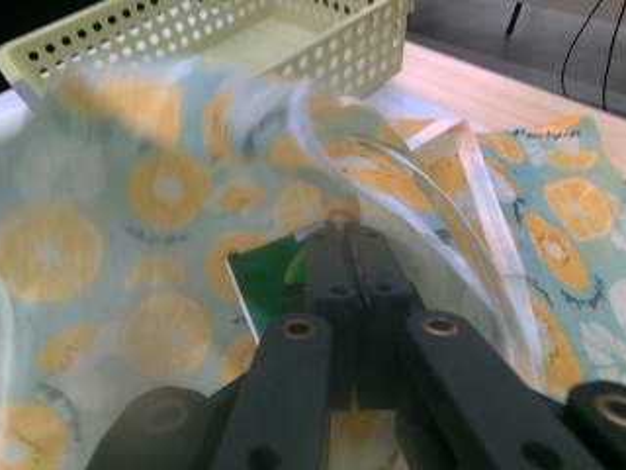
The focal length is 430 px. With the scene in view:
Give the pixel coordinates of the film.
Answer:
[351, 210]

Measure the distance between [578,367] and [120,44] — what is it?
1.415 ft

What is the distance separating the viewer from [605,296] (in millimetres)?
236

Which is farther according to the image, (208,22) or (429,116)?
(208,22)

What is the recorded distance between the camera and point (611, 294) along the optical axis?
0.236m

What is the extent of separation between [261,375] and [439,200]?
9.7cm

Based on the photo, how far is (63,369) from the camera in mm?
209

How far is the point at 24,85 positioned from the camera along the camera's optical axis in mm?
290

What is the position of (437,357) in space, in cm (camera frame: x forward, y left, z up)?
(6.4, -1.9, -1.8)

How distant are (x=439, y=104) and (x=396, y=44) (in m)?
0.066

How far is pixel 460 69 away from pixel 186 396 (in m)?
0.438

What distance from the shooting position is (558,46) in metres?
1.500

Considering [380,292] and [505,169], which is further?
[505,169]

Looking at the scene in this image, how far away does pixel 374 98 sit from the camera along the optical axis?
37.6 cm

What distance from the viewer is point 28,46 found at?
1.109 ft

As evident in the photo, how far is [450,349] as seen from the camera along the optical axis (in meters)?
0.066

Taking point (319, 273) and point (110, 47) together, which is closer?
point (319, 273)

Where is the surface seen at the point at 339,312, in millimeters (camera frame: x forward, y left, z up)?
(80, -5, -14)
